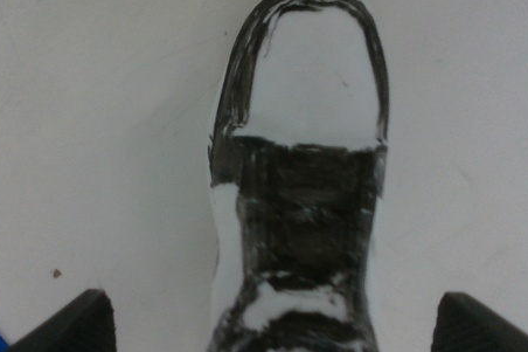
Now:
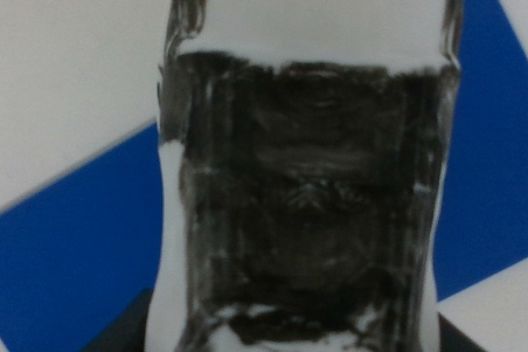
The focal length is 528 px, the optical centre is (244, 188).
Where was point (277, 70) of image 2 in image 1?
moved
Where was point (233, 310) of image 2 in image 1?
moved
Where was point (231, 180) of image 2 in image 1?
moved
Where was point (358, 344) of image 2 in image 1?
moved
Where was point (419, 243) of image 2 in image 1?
moved
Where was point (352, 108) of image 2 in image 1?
moved
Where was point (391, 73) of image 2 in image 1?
moved
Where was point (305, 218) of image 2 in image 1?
moved
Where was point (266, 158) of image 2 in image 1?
moved
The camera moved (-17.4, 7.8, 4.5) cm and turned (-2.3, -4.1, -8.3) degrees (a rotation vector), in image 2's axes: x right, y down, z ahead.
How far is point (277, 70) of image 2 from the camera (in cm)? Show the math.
In image 1: it moved, so can't triangulate
Depth: about 8.4 cm
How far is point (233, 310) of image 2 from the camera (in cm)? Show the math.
In image 1: it moved, so can't triangulate
Depth: about 8.0 cm
